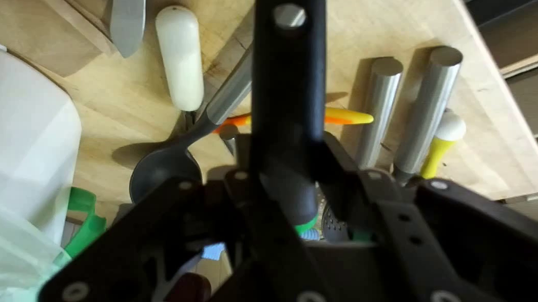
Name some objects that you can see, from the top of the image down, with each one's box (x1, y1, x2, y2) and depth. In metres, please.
- black ladle: [129, 47, 253, 203], 0.424 m
- silver handled utensil: [393, 47, 463, 184], 0.277 m
- silver handled utensil: [355, 57, 403, 169], 0.283 m
- orange yellow utensil: [221, 107, 374, 126], 0.316 m
- yellow white utensil: [420, 109, 467, 179], 0.339 m
- green plastic handle: [64, 187, 106, 257], 0.331 m

